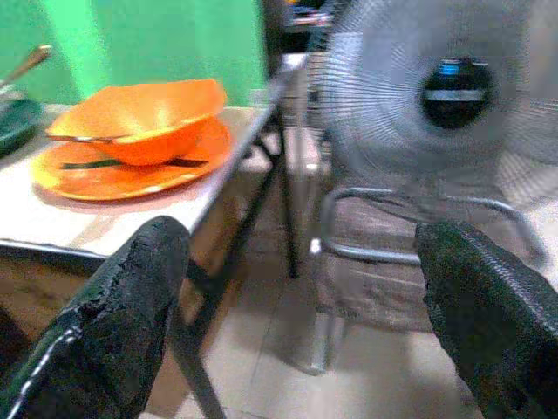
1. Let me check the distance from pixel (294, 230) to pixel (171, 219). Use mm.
Approximately 930 mm.
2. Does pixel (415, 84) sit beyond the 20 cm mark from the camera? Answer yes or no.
Yes.
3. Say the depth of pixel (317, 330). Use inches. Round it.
Approximately 29 in.
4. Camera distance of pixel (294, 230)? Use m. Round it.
Approximately 1.02 m.
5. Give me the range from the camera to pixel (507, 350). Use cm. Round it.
Approximately 6 cm.
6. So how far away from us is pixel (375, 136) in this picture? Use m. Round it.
Approximately 0.56 m.
